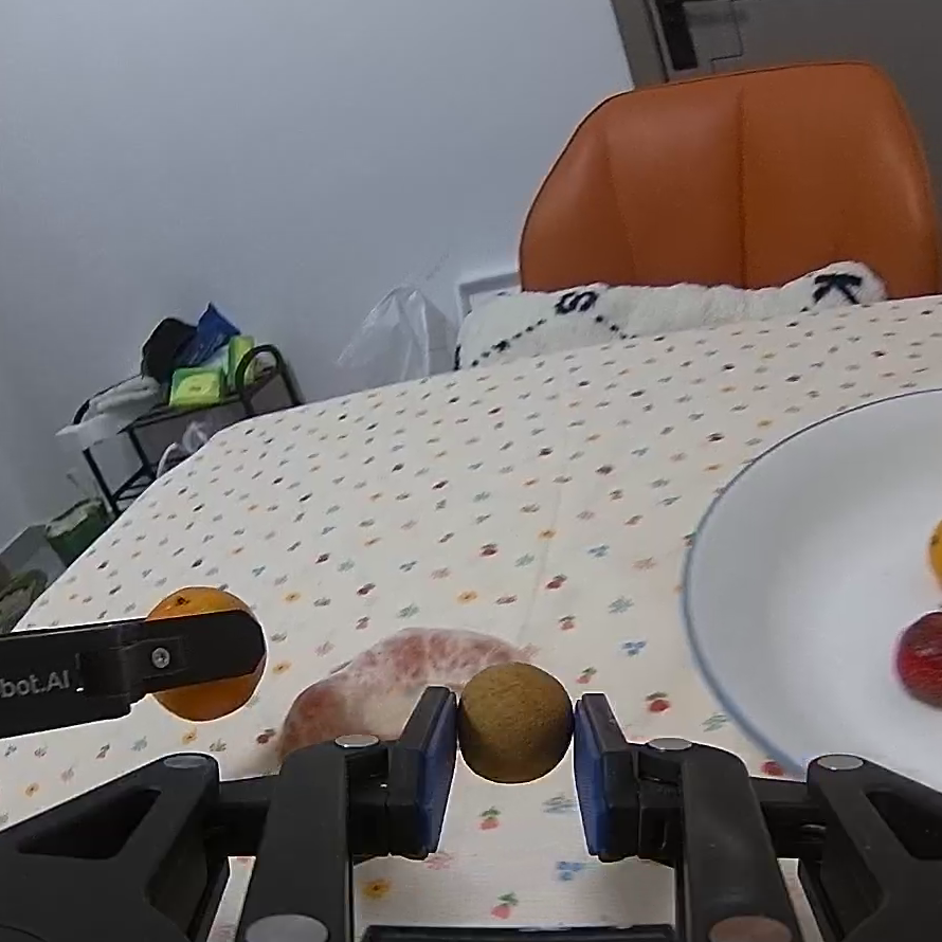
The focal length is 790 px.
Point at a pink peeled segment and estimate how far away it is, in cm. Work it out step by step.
Pixel: (377, 687)
Opposite edges: (280, 755), (479, 633)
Span in pixels = √((479 - 280)² + (755 - 633)²) = 233 px
True span ≈ 7.8 cm
Depth = focal length × true span / span in pixels = 790 × 7.8 / 233 = 26.4 cm
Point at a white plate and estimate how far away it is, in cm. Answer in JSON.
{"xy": [805, 567], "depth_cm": 24.8}
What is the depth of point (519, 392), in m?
0.489
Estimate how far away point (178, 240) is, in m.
1.822
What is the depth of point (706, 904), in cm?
6.2
